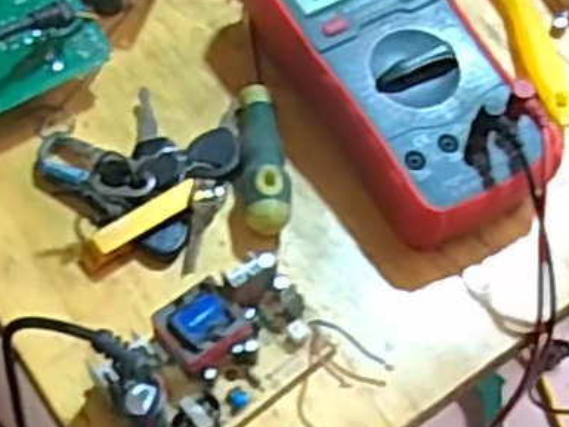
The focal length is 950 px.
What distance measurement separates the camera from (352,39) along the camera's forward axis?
0.464 meters

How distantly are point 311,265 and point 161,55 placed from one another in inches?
5.79

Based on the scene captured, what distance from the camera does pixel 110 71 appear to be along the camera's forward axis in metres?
0.504

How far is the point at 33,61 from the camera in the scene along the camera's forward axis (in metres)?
0.470

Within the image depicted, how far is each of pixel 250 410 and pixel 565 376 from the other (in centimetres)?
68.5

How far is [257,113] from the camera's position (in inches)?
18.87

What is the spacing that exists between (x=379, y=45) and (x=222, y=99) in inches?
3.55

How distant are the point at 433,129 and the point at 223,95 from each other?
11.9 cm

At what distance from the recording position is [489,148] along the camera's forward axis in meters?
0.444

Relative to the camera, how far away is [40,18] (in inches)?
17.85

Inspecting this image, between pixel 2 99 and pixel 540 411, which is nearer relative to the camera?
pixel 2 99

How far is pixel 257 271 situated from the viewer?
1.357 feet

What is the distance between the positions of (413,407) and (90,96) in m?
0.228

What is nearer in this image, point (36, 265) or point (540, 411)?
point (36, 265)

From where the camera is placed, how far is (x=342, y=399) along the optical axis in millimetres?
418

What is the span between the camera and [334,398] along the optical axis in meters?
0.417

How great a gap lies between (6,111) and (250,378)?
17.8 cm

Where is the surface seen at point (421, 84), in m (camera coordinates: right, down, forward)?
(0.067, -0.062, 0.455)

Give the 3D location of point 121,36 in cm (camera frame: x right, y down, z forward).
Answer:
(-8.9, -9.7, 51.6)

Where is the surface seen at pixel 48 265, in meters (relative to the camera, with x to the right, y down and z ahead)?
(-0.110, 0.024, 0.443)
